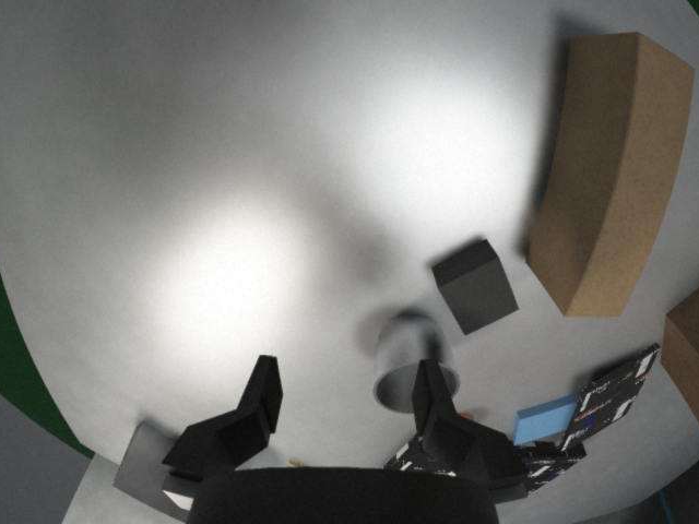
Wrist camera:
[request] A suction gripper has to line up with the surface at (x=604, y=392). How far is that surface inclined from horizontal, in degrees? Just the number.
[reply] 9
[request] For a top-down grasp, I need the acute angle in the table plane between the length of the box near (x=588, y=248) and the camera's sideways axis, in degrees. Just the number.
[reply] 87
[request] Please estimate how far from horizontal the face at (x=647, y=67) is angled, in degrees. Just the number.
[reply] 0
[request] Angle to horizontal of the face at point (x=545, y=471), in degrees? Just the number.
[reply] 0
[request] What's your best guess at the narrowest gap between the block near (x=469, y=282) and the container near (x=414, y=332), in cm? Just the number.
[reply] 1
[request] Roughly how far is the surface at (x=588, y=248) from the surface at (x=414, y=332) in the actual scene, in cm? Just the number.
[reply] 10
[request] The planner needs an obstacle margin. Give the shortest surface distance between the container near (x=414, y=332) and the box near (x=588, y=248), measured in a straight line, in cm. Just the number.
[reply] 6
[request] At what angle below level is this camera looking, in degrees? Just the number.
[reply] 60
